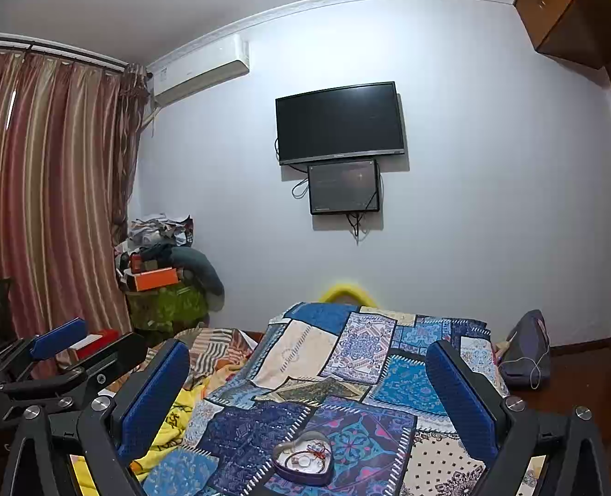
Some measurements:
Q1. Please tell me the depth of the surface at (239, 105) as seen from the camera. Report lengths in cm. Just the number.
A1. 177

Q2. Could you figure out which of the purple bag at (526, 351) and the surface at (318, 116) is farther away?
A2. surface at (318, 116)

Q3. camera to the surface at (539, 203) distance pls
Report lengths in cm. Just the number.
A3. 124

